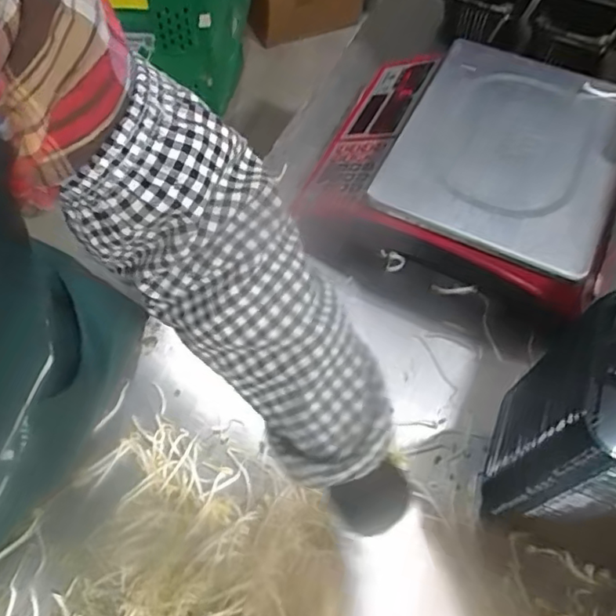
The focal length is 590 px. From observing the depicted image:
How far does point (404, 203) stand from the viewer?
0.591 meters

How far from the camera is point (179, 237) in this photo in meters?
0.294

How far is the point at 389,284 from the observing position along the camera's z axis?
697 millimetres

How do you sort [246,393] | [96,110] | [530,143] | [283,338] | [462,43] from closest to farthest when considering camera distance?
[96,110] < [283,338] < [246,393] < [530,143] < [462,43]

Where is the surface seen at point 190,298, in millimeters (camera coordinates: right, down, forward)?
(-71, -6, 339)

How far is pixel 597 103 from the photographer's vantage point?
0.696 m

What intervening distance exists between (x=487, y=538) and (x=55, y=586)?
1.258 ft

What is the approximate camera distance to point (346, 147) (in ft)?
2.374

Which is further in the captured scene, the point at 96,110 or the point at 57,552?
the point at 57,552

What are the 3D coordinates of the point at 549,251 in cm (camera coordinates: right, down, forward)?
(22.2, -5.5, 57.7)

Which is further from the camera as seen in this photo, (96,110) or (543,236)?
(543,236)

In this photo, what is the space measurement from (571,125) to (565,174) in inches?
3.06

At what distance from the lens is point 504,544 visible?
0.552m

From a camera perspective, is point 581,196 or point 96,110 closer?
point 96,110

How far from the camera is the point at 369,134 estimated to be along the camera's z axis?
717 millimetres

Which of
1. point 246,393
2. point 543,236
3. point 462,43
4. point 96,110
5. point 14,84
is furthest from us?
point 462,43

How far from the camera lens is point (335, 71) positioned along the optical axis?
90.0 centimetres

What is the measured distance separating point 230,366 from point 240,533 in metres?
0.236

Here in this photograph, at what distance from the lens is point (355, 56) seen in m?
0.884

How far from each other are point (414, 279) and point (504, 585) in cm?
32.3

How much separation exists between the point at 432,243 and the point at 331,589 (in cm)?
34.1

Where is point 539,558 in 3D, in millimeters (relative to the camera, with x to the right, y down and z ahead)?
(198, 218, 548)
